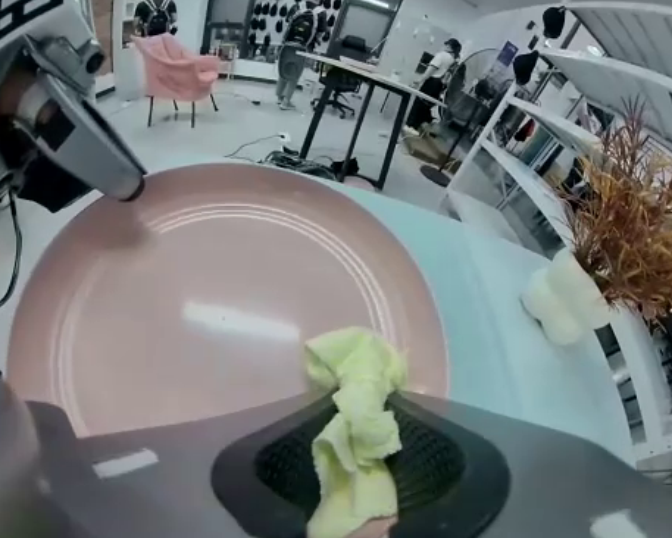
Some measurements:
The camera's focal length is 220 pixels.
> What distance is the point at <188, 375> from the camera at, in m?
0.102
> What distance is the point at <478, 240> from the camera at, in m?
0.251
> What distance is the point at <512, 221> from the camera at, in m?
1.537
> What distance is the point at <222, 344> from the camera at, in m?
0.117
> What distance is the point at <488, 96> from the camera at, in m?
1.449
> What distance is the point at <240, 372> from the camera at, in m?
0.111
